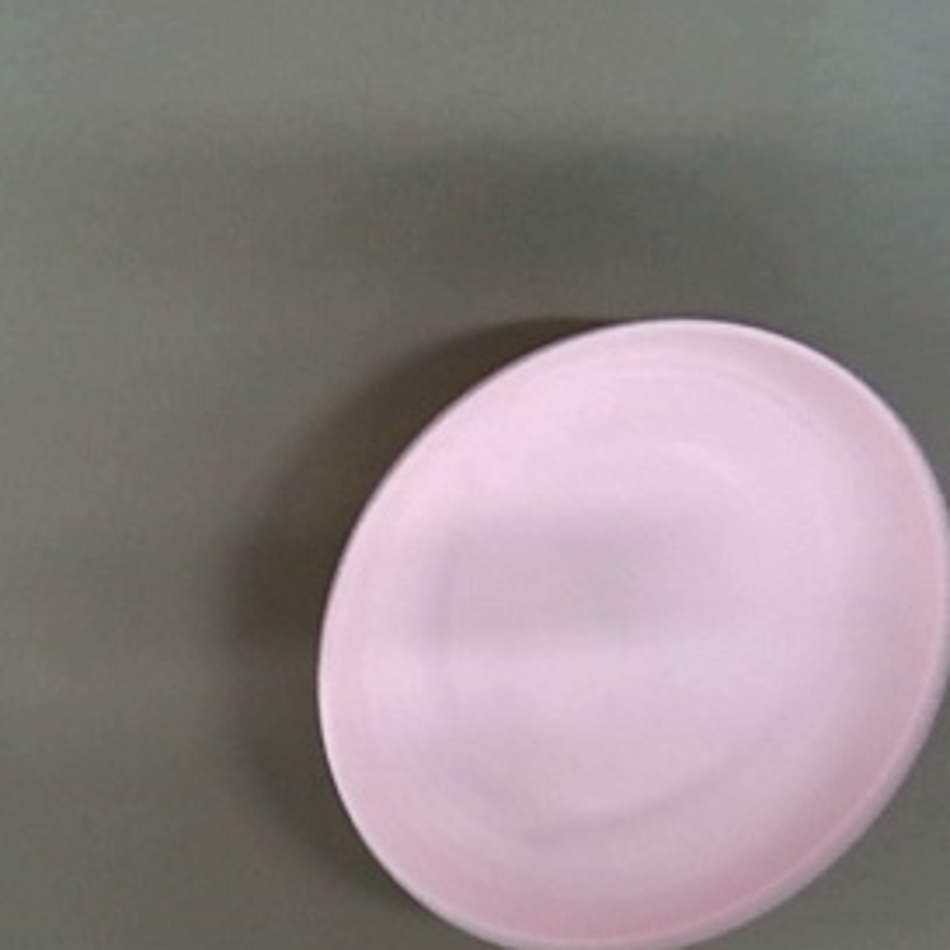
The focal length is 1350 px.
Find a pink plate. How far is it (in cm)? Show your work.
Pixel: (638, 652)
Endpoints: (398, 878), (875, 401)
Size in the image = √((875 − 398)² + (878 − 401)²) = 675 px
Actual size ≈ 20.0 cm
Distance = focal length × actual size / size in the image = 1350 × 20.0 / 675 = 40.0 cm
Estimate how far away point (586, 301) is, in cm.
38.7
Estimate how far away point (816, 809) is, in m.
0.445
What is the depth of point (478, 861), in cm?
42.4
